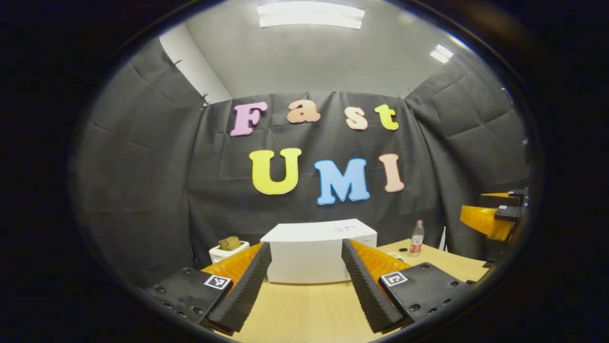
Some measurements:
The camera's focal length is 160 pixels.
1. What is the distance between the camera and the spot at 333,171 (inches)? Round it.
40
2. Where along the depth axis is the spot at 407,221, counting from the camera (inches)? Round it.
34
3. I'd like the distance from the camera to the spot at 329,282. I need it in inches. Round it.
19
